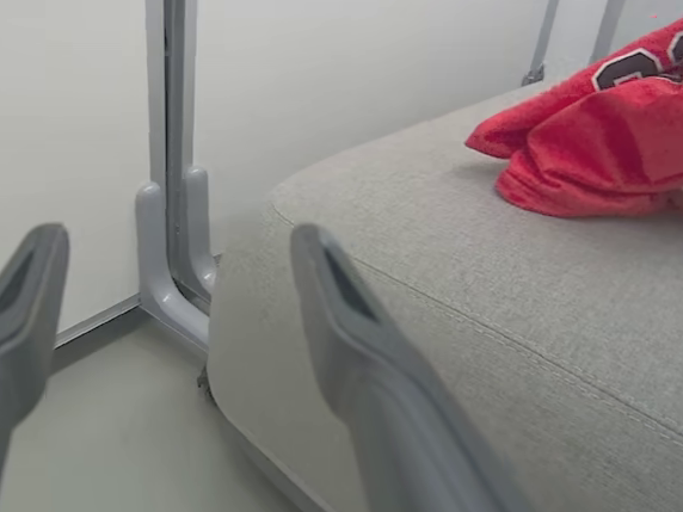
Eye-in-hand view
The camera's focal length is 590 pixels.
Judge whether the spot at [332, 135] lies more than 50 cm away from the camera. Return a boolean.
True
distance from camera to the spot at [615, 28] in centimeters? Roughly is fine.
About 134 cm.
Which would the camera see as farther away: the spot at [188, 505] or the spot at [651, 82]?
The spot at [188, 505].
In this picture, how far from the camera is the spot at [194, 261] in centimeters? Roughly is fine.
About 81 cm.
